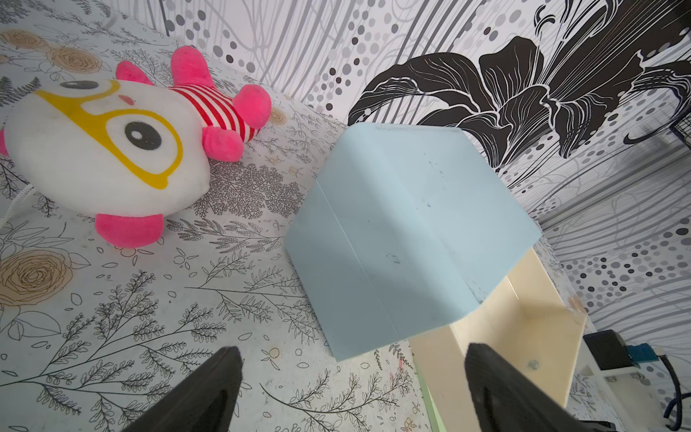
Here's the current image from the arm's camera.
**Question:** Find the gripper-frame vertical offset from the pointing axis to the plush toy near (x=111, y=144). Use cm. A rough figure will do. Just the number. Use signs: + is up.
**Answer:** 5

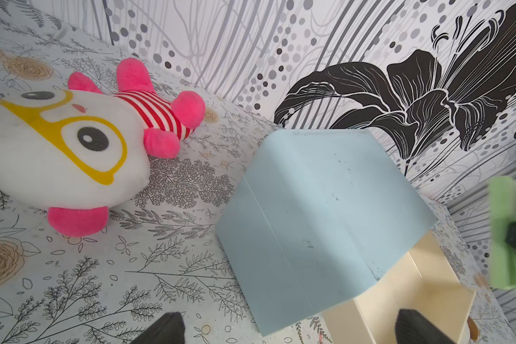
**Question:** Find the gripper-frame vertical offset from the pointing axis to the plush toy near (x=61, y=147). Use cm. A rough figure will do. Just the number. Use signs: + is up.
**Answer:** 3

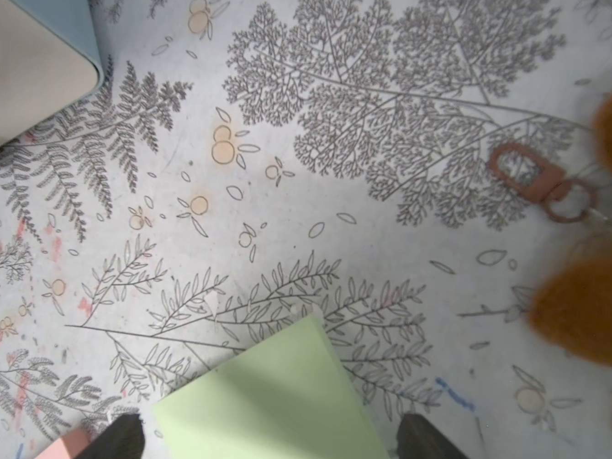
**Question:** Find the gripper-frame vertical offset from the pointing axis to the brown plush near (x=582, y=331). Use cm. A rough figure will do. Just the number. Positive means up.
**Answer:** 3

